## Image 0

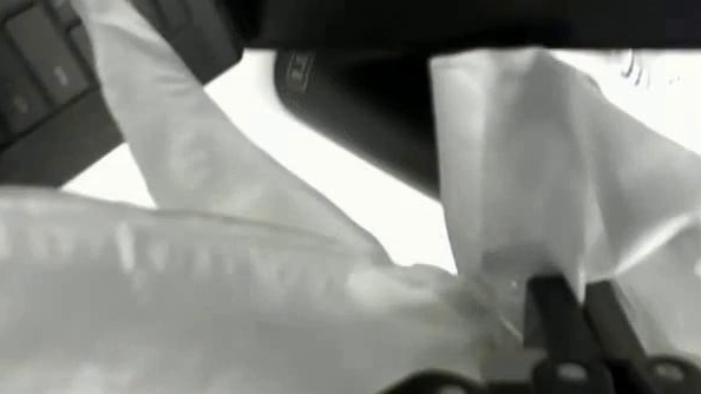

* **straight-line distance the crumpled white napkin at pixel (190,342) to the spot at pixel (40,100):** 20.2 centimetres.
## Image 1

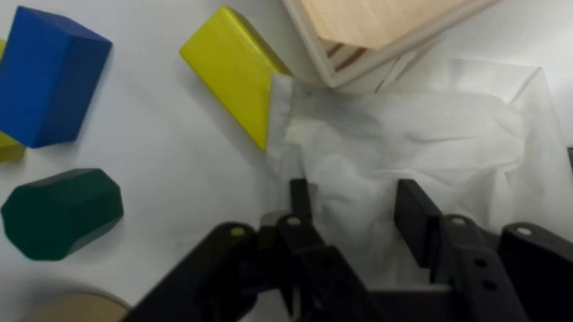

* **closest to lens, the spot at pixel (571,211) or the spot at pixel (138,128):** The spot at pixel (571,211).
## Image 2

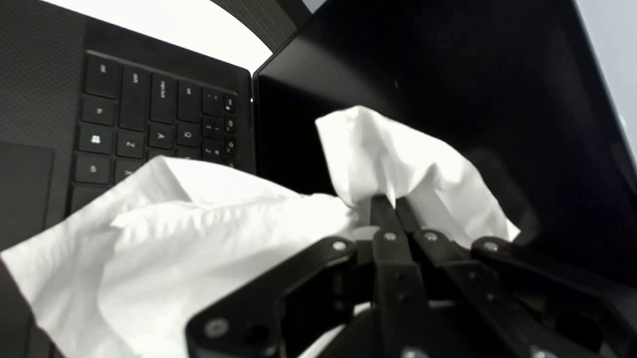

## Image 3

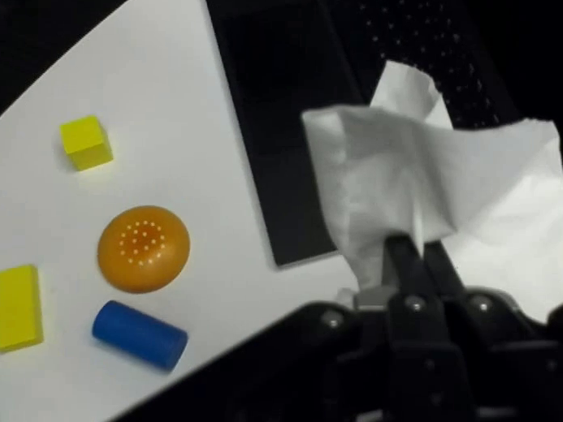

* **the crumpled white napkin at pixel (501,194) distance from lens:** 16.2 centimetres.
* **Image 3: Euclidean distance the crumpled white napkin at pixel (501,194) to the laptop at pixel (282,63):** 40.3 centimetres.
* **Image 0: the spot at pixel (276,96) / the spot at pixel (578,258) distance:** 27.4 centimetres.
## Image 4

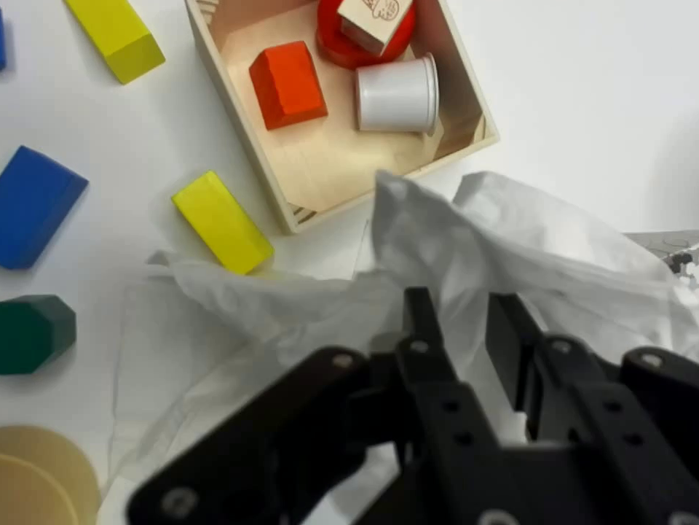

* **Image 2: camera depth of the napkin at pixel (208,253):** 16.2 centimetres.
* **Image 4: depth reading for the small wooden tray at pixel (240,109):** 27.9 centimetres.
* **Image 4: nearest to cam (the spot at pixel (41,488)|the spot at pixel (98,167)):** The spot at pixel (41,488).
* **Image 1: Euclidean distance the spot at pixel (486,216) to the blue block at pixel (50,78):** 20.6 centimetres.
